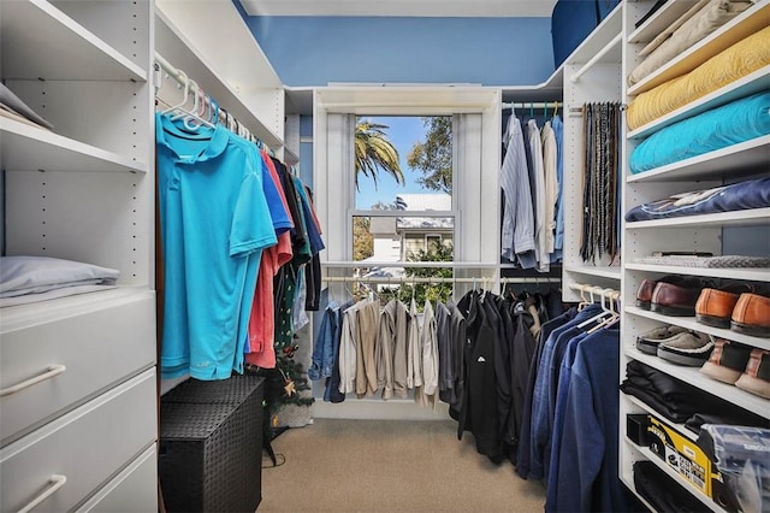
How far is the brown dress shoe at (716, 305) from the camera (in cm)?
98.3
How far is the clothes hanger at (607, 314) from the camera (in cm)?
150.2
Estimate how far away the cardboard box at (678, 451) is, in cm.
106.2
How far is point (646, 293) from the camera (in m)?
1.253
